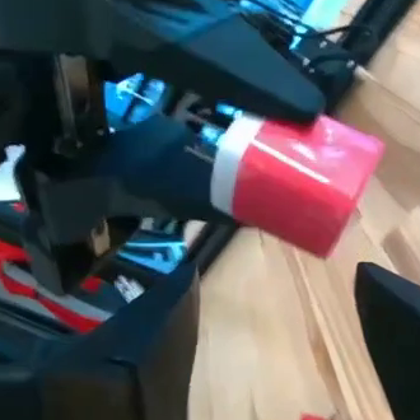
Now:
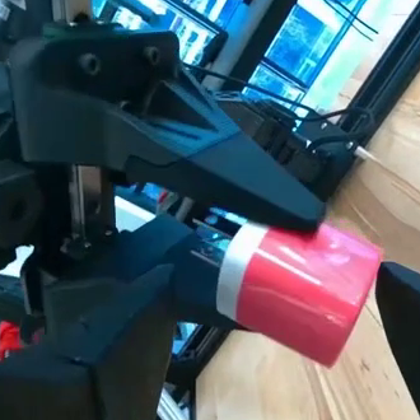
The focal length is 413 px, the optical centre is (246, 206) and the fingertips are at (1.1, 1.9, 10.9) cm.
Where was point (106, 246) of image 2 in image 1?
[99, 146]
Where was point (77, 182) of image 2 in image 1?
[61, 78]
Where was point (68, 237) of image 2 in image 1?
[58, 136]
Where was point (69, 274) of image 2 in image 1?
[63, 174]
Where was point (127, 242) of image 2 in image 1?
[121, 141]
